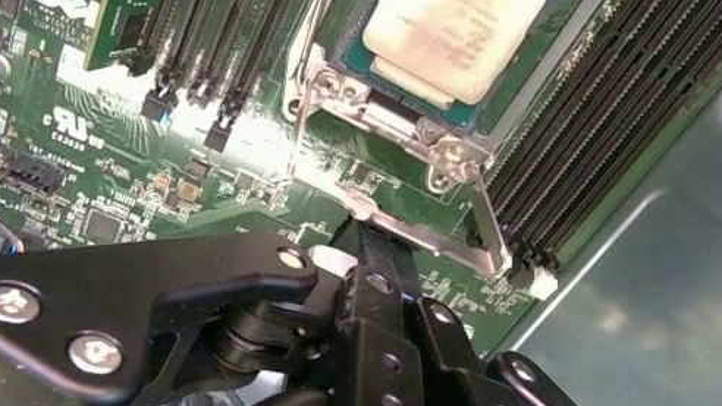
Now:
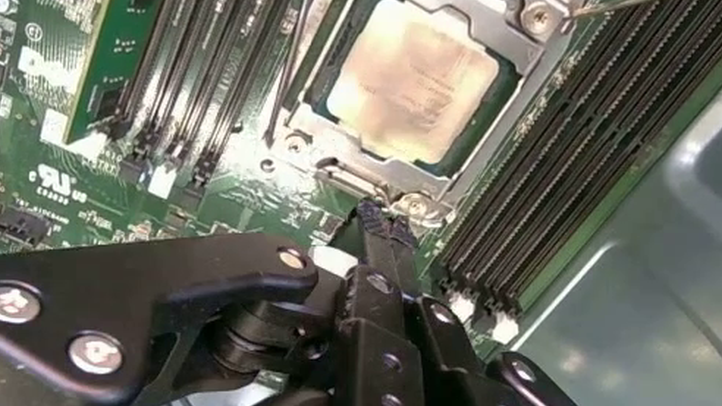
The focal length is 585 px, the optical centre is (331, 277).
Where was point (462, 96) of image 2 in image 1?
[506, 28]
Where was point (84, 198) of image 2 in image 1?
[101, 144]
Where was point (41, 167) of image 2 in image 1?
[57, 110]
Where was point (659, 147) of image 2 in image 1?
[711, 87]
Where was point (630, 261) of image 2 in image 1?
[679, 208]
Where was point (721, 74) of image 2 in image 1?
out of view
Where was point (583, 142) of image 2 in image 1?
[630, 82]
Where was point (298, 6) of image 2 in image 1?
out of view
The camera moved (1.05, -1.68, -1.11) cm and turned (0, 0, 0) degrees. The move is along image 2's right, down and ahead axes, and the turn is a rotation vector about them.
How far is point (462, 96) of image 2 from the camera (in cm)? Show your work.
Same point in image 1: (506, 28)
Lens distortion: small
With the camera's turn undone = (506, 28) rotated by (0, 0, 0) degrees = (506, 28)
Shift in y = 28 - 96 = -68 px
Pixels from centre = 28 - 277 = -249 px
Depth = (focal length × move down - pixels from centre × move ahead) / shift = (585 × (-1.68) - (-249) × (-1.11)) / (-68) = (-982.8 - 276.39) / (-68) = -1259.19 / (-68) = 18.5 cm
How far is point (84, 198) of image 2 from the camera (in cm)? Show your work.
Same point in image 1: (101, 144)
Lens distortion: small
With the camera's turn undone = (101, 144) rotated by (0, 0, 0) degrees = (101, 144)
Shift in y = 144 - 198 = -54 px
Pixels from centre = 144 - 277 = -133 px
Depth = (focal length × move down - pixels from centre × move ahead) / shift = (585 × (-1.68) - (-133) × (-1.11)) / (-54) = (-982.8 - 147.63) / (-54) = -1130.43 / (-54) = 20.9 cm
